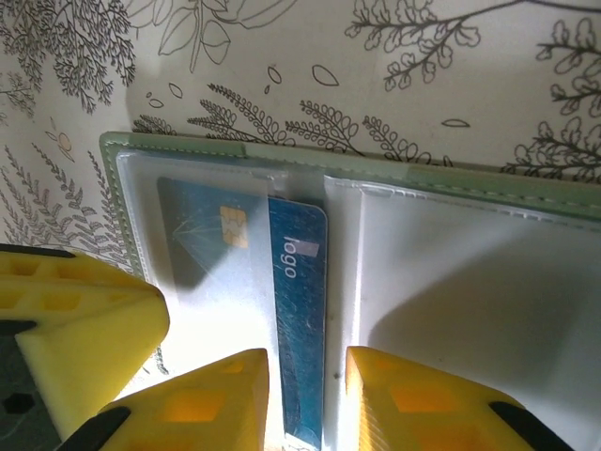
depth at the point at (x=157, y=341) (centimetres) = 11.4
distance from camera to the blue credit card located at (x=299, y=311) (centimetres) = 10.4
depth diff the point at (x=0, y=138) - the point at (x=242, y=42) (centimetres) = 8.7
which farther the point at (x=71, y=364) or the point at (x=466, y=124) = point at (x=71, y=364)
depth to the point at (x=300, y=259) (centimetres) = 9.6
